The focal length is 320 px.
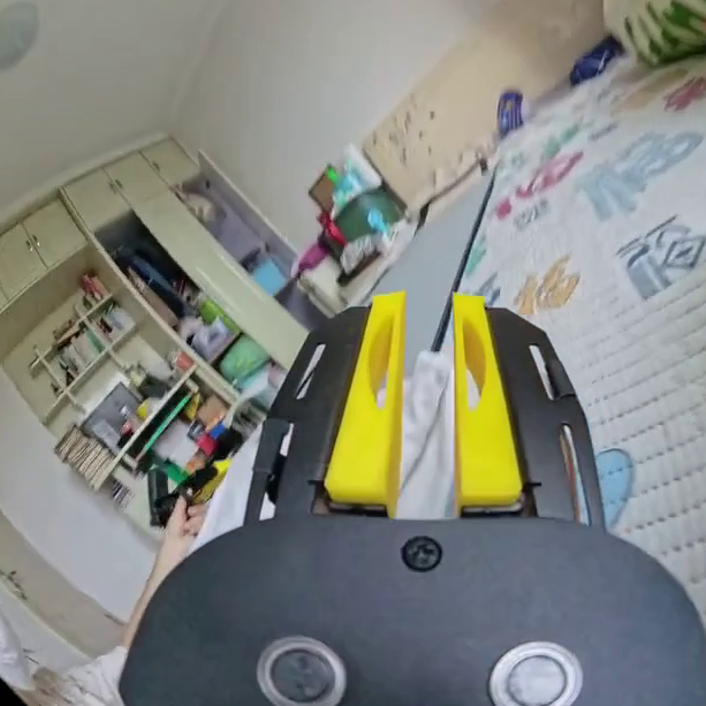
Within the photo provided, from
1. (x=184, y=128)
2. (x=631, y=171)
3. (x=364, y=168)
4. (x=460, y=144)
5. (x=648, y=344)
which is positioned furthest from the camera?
(x=184, y=128)

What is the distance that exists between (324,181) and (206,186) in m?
1.943

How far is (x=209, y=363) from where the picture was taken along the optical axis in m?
3.433

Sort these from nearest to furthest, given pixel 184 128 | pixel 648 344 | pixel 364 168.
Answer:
pixel 648 344
pixel 364 168
pixel 184 128

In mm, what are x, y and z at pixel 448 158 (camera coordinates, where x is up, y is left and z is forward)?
(1590, -735, 2273)

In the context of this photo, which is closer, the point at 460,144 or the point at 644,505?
the point at 644,505

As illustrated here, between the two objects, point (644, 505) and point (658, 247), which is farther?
point (658, 247)

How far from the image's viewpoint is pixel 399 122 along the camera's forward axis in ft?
7.716

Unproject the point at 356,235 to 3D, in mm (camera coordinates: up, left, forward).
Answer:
(1040, -7, 2802)

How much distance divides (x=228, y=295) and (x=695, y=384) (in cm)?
394.4

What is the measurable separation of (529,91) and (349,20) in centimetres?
173.5

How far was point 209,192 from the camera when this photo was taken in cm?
392.3

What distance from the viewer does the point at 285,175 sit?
332.9 centimetres

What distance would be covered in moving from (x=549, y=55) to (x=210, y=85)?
369.7cm

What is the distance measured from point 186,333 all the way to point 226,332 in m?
0.459

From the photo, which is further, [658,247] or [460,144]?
[460,144]

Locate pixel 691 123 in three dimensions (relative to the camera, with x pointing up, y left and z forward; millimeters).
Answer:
(316, -469, 210)

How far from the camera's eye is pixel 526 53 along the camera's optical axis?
4.773 ft

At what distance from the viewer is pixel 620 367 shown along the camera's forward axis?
7.24 inches

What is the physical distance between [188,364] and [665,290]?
370.0cm

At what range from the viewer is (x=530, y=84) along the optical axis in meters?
1.581

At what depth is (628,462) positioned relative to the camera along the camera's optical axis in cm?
14.4

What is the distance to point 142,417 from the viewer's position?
3.013 m
